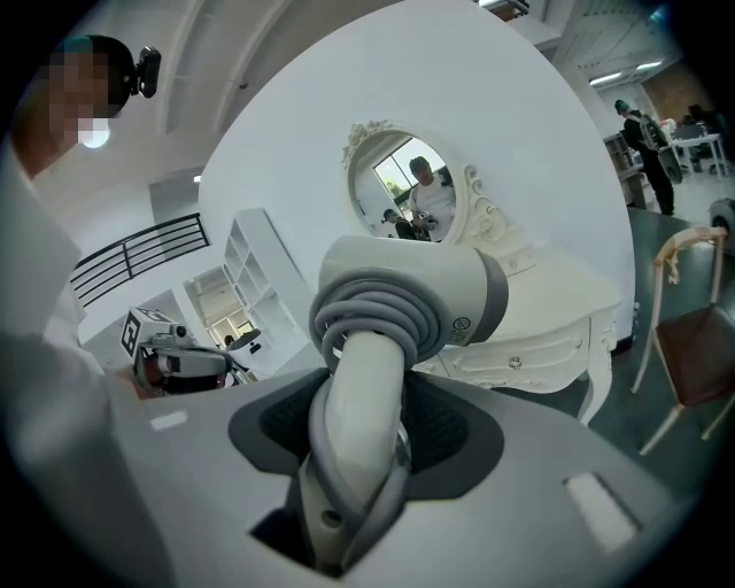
Where in the image do you see a white hair dryer, and how far from the camera (in meters)? It may not be in the frame, in which case answer 'none'.
x=402, y=302, 0.090 meters
Tell me which of pixel x=310, y=342 and pixel x=319, y=403 is more distant from the lens.
pixel x=310, y=342
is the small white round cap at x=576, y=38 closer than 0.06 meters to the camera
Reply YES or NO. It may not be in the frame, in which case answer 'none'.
none
